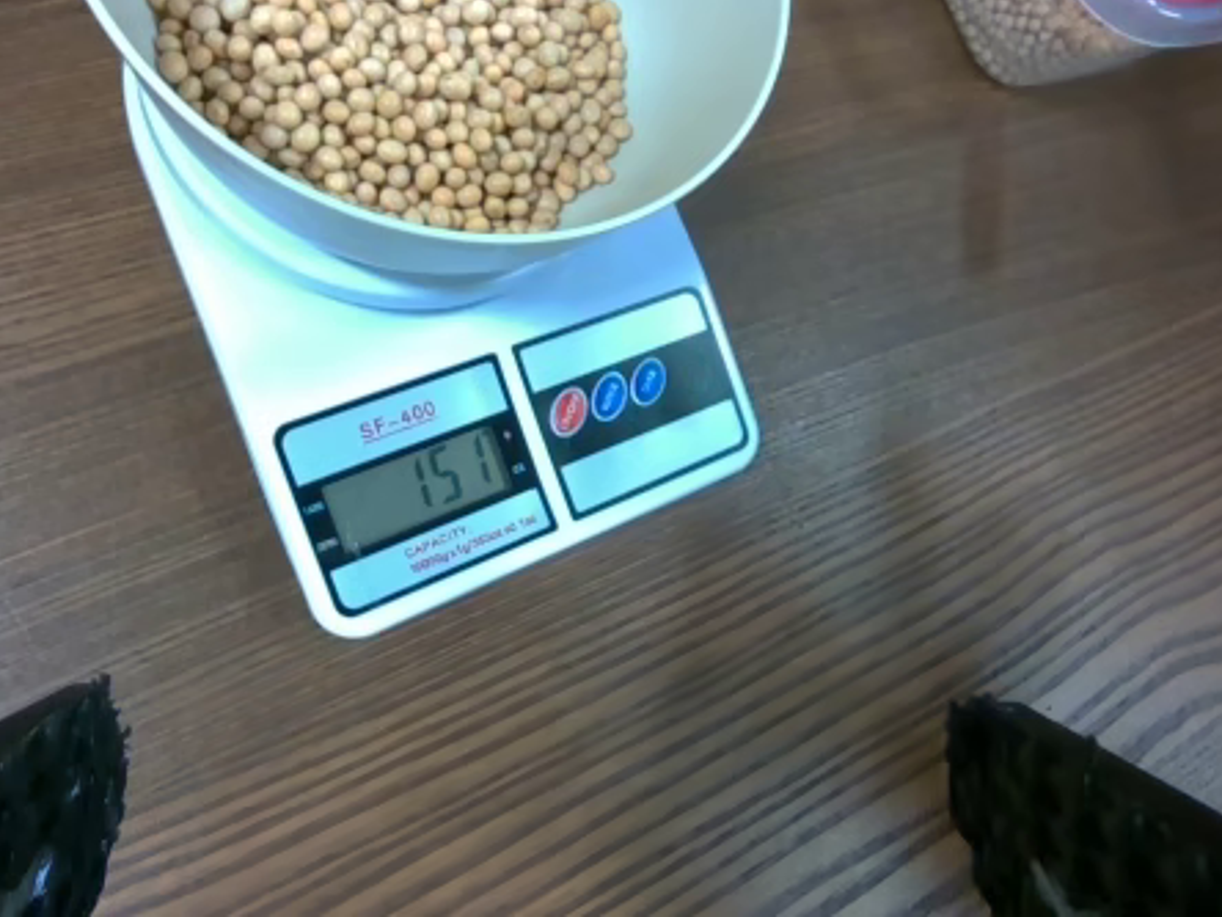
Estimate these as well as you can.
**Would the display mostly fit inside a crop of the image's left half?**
Yes.

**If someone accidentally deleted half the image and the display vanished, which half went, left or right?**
Left.

